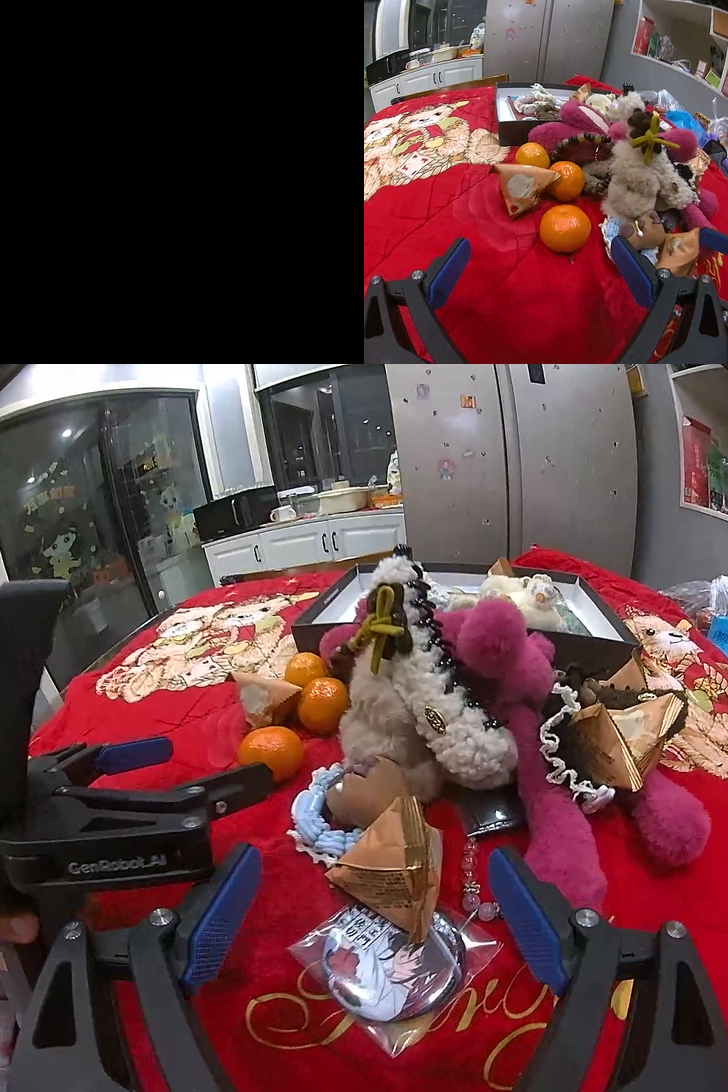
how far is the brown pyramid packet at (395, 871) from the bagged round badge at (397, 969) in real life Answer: Approx. 42 mm.
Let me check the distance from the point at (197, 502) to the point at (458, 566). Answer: Approx. 2316 mm.
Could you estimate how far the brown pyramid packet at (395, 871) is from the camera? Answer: Approx. 111 mm.
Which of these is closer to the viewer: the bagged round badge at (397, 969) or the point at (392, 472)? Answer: The bagged round badge at (397, 969).
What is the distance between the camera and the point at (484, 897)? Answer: Approx. 131 mm.
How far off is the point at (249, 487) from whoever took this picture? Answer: Approx. 1599 mm.
